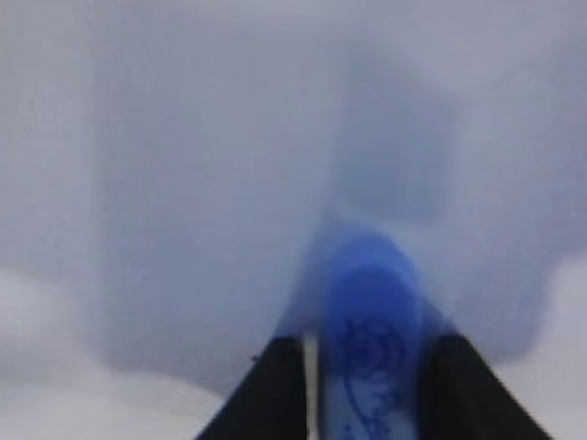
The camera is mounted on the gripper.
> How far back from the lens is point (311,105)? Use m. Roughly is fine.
0.10 m
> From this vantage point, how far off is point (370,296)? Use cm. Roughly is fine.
11 cm
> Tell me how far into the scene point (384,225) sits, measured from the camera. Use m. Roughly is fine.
0.11 m
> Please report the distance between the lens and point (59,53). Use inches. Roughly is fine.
4 in
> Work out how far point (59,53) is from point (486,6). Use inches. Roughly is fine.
2 in
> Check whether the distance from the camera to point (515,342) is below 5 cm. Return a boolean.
False
